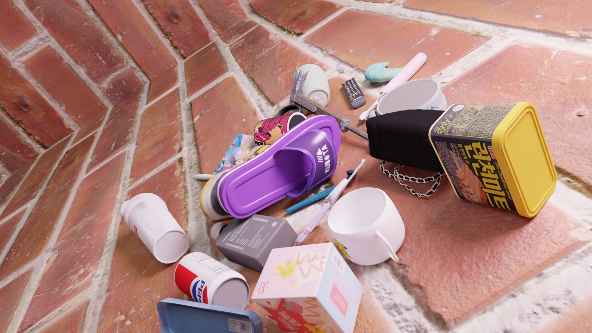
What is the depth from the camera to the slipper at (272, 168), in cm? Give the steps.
Opposite edges: (224, 210), (340, 130)
Physical size across the view ≈ 24.4 cm
Size in pixels = √((340 − 224)² + (210 − 130)²) = 141 px
Focal length ≈ 420 px
Distance = focal length × physical size ÷ size in pixels = 420 × 24.4 ÷ 141 = 72.7 cm
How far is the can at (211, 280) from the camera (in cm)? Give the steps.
Opposite edges: (177, 264), (247, 304)
Physical size across the view ≈ 12.6 cm
Size in pixels = √((247 − 177)² + (304 − 264)²) = 81 px
Distance = focal length × physical size ÷ size in pixels = 420 × 12.6 ÷ 81 = 65.3 cm
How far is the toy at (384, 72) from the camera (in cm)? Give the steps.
Opposite edges: (364, 73), (402, 68)
Physical size across the view ≈ 8.8 cm
Size in pixels = √((402 − 364)² + (73 − 68)²) = 38 px
Distance = focal length × physical size ÷ size in pixels = 420 × 8.8 ÷ 38 = 97.3 cm
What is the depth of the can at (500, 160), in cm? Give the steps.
Opposite edges: (438, 159), (551, 159)
Physical size across the view ≈ 13.9 cm
Size in pixels = 551 − 438 = 113 px
Distance = focal length × physical size ÷ size in pixels = 420 × 13.9 ÷ 113 = 51.7 cm
